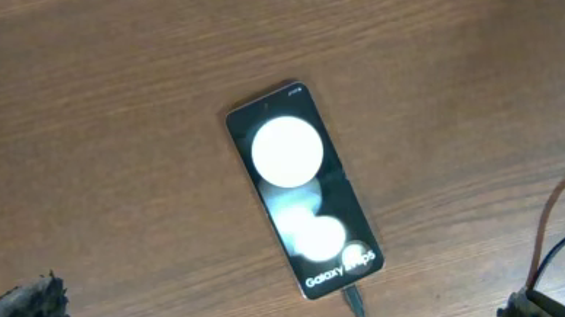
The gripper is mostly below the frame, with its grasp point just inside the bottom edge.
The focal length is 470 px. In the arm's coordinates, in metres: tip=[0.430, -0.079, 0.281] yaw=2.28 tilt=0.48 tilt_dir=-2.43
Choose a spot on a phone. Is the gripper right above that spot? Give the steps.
Phone: pixel (305, 189)
Going straight down, the gripper lands at: (291, 196)
Offset right in the image ≈ 0.011 m
Offset up in the image ≈ 0.007 m
Image right, in the arm's axes = (cos(yaw), sin(yaw)) = (cos(2.28), sin(2.28)) = (-0.651, 0.759)
Image up, in the arm's axes = (-sin(yaw), cos(yaw)) = (-0.759, -0.651)
Move = offset right * image right + offset up * image up = 0.011 * (-0.651, 0.759) + 0.007 * (-0.759, -0.651) = (-0.012, 0.004) m
Goal = tip + move = (0.430, -0.079) + (-0.012, 0.004) = (0.418, -0.075) m
Distance to move = sqrt((-0.012)^2 + 0.004^2) = 0.013 m
Lined up (within 0.02 m)? 0.013 < 0.02, so yes
